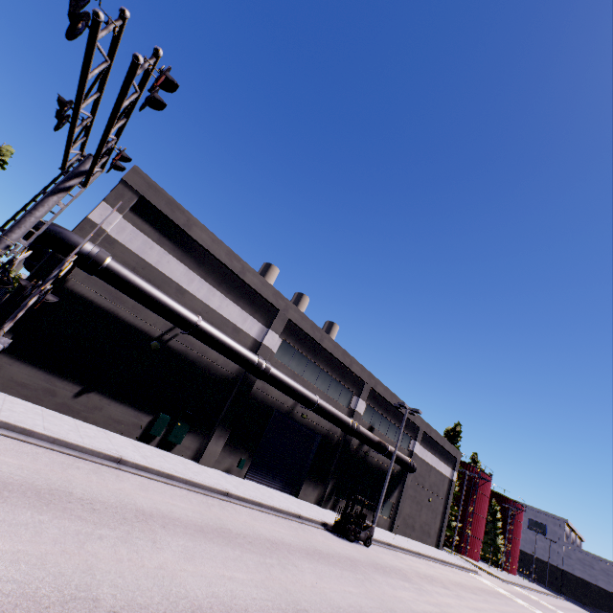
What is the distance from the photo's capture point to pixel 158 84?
653 centimetres

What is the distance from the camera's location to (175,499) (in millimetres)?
10344

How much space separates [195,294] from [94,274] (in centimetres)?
496

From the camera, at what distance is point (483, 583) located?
2677 cm

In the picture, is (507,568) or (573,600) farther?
(573,600)

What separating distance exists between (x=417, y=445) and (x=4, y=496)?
32.9m

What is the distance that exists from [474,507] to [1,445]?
58716 mm

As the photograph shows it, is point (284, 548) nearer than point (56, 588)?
No

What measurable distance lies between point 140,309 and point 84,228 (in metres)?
4.22

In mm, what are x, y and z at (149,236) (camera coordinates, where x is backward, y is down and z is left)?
(-15391, -3535, 7864)

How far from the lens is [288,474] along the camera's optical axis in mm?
21156

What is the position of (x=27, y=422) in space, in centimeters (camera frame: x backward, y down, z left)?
(-975, 370, 888)

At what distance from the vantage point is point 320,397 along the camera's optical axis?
23016mm

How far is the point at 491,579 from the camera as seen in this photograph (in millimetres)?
33062

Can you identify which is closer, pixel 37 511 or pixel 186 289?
pixel 37 511

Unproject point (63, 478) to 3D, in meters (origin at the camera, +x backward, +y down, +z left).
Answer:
(-7.89, 4.43, 6.25)

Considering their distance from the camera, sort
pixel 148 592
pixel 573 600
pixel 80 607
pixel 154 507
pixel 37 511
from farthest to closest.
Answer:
pixel 573 600 → pixel 154 507 → pixel 37 511 → pixel 148 592 → pixel 80 607

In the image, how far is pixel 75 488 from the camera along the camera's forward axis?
25.2 ft

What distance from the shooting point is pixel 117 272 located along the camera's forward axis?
13.1 meters

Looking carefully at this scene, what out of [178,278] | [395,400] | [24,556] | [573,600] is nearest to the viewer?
[24,556]

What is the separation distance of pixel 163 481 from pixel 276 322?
35.6 ft

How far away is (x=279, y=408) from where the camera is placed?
20.4 m

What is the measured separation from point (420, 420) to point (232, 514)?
25.8m
